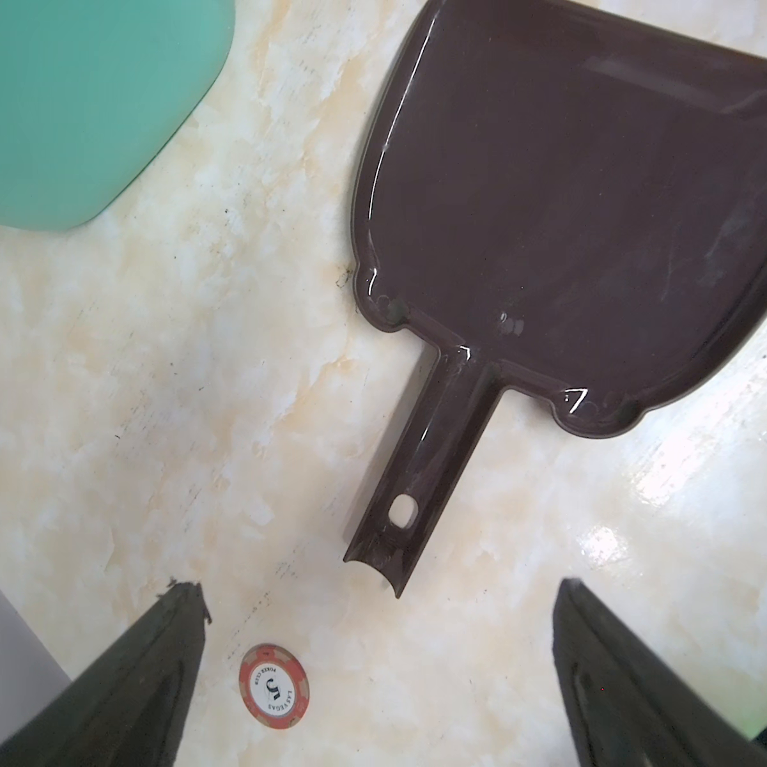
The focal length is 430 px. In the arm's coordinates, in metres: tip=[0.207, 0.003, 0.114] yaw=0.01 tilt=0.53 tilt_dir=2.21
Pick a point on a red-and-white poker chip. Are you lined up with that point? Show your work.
Red-and-white poker chip: at (275, 682)
Going straight down, the gripper lands at: (440, 480)
Gap right in the image ≈ -0.087 m
Gap up in the image ≈ -0.111 m
Image right, in the arm's axes = (cos(yaw), sin(yaw)) = (cos(0.01), sin(0.01)) = (1.000, 0.010)
Image up, in the arm's axes = (-sin(yaw), cos(yaw)) = (-0.010, 1.000)
Move = gap right × image right + gap up × image up = -0.087 × (1.000, 0.010) + (-0.111) × (-0.010, 1.000) = (-0.086, -0.112) m
Target = tip + move = (0.207, 0.003) + (-0.086, -0.112) = (0.121, -0.109) m
Distance to move = √((-0.086)² + (-0.112)²) = 0.141 m
Lined up (within 0.02 m)? 0.141 ≥ 0.02, so no
